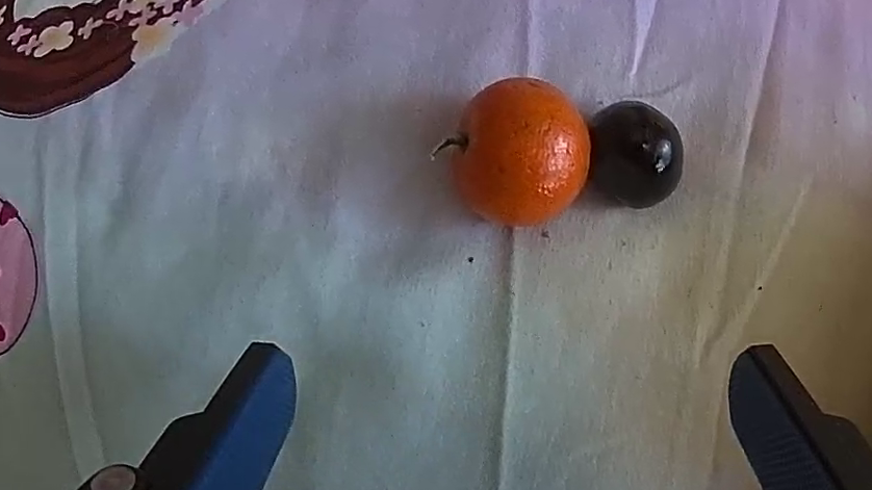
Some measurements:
1. I'm about to grab the tangerine at (519, 146). How wide is it?
Around 3.5 cm
2. the depth at the tangerine at (519, 146)?
Around 14.6 cm
